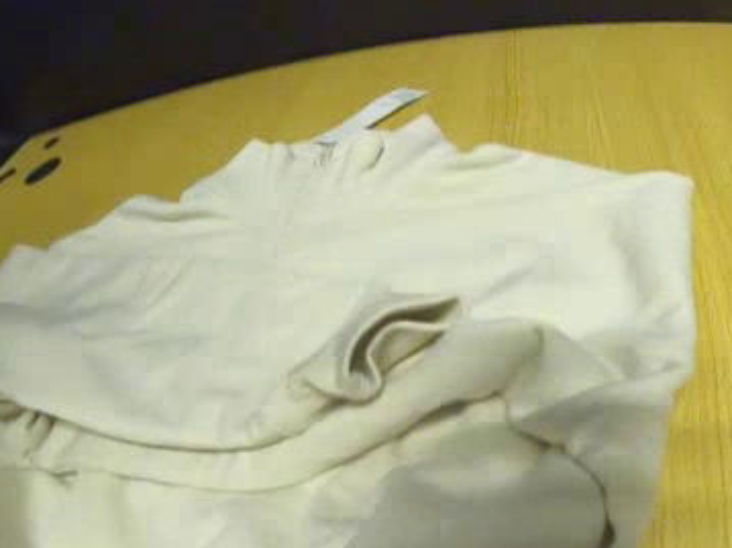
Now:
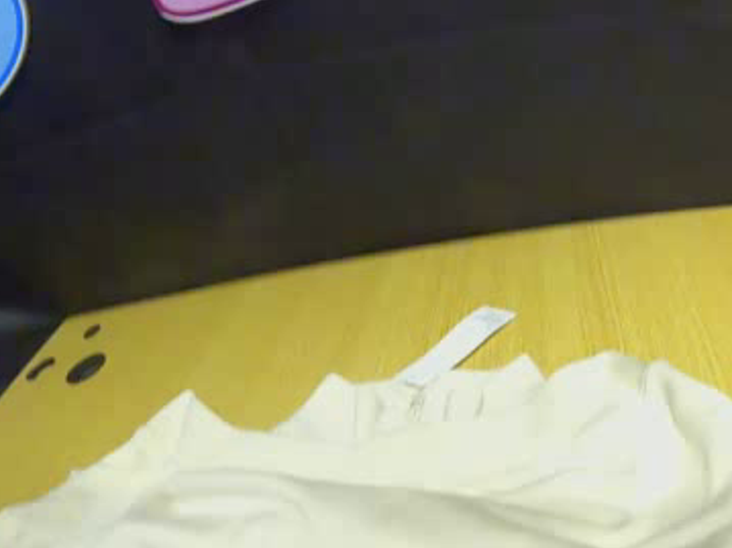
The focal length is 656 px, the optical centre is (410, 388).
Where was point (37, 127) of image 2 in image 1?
out of view
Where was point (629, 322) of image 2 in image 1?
[534, 110]
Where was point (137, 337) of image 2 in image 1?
[88, 143]
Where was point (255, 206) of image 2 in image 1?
[197, 21]
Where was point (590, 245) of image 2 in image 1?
[507, 52]
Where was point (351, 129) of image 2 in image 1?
out of view
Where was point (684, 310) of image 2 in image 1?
[582, 97]
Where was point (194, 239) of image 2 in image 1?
[143, 55]
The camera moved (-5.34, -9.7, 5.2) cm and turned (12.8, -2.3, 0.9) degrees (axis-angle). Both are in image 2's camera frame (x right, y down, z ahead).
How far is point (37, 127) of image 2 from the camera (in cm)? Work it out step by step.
Same point in image 1: out of view, so can't triangulate
Depth by eye ≈ 46.8 cm
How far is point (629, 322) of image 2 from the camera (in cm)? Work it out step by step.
Same point in image 1: (534, 110)
Lens distortion: too large to triangulate
Depth by eye ≈ 49.6 cm
